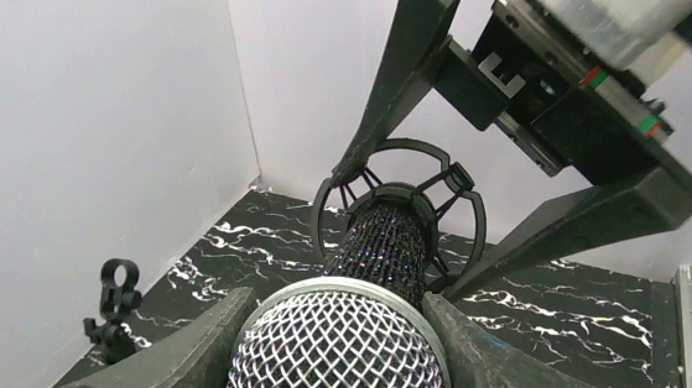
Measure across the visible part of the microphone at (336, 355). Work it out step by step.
Physical span ≈ 4.7 cm
Edges: (230, 367), (439, 345)
Span in pixels = sqrt((439 - 230)^2 + (367 - 345)^2) = 210 px
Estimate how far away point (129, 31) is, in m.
0.635
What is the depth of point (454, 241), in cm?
80.2
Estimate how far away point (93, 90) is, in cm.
60.7
